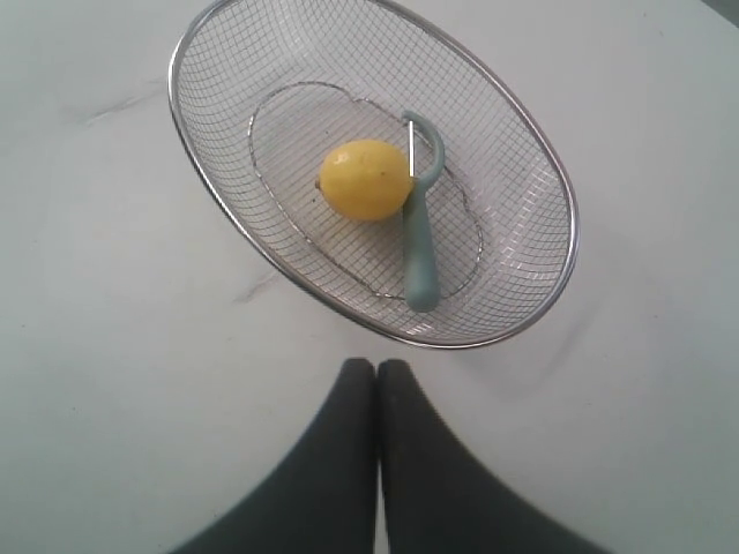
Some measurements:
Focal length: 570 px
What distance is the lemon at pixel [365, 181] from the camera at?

It's roughly 37.0 centimetres from the lens.

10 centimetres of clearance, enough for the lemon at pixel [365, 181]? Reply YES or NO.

YES.

